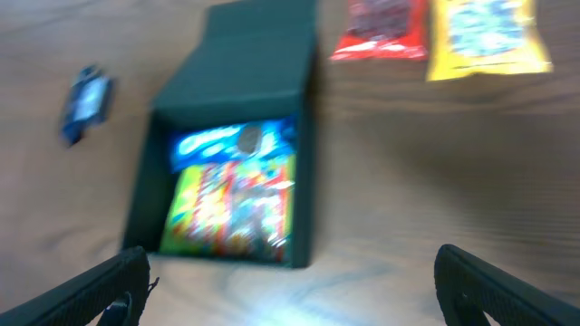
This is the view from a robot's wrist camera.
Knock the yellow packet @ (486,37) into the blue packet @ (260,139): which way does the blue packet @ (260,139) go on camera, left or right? Left
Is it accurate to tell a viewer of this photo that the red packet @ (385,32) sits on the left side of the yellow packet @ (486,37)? Yes
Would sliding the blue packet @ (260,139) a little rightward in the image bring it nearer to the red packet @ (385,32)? Yes
